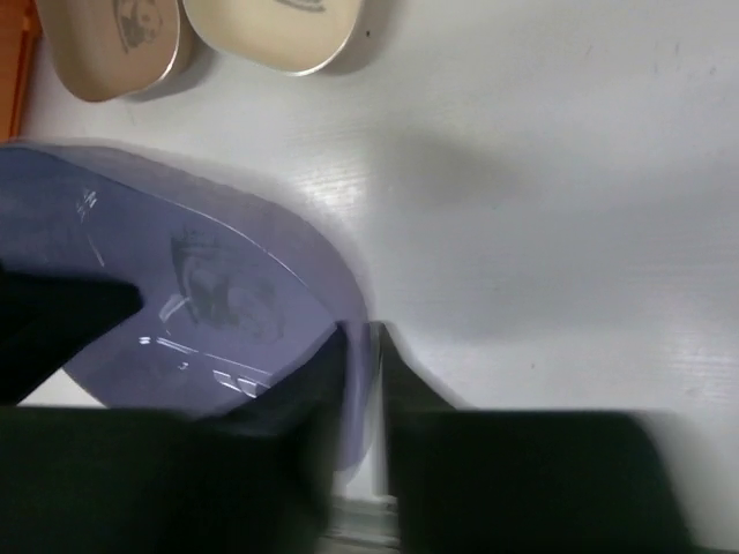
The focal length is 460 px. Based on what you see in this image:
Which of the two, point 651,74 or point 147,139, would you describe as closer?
point 651,74

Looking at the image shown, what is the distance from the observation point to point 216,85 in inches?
14.52

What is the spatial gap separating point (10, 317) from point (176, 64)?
0.849ft

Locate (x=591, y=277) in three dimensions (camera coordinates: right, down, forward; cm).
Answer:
(14.2, 0.2, 30.2)

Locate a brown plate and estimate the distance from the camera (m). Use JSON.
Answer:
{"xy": [116, 46], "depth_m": 0.392}

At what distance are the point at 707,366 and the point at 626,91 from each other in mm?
182

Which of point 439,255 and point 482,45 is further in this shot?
point 439,255

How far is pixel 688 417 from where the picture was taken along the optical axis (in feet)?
0.988

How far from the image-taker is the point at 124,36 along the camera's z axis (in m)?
0.387

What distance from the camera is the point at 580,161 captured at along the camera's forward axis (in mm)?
288

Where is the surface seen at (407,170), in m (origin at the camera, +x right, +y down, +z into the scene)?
(0.020, -0.076, 0.330)

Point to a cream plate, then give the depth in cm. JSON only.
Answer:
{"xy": [277, 29], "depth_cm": 33.8}

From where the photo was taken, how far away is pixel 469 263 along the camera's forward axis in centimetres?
33.0

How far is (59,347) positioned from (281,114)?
23.8cm

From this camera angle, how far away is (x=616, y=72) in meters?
0.269

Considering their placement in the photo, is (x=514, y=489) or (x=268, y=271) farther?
(x=268, y=271)

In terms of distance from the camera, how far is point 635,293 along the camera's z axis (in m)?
0.295

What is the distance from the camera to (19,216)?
0.538 feet
